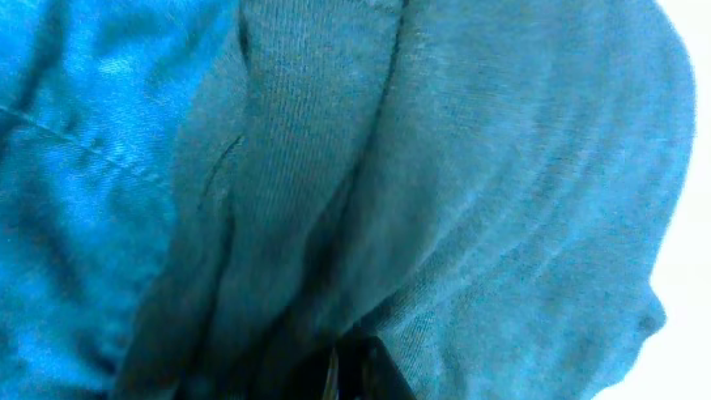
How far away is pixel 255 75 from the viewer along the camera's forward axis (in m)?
0.092

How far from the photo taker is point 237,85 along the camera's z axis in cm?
9.2

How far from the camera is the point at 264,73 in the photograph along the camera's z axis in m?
0.093

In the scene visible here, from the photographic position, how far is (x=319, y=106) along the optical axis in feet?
0.318

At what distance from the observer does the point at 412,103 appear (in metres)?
0.110

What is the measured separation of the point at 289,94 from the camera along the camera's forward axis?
0.309 ft

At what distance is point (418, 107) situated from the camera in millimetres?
111

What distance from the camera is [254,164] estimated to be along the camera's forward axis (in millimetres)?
94

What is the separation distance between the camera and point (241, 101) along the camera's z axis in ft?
0.302
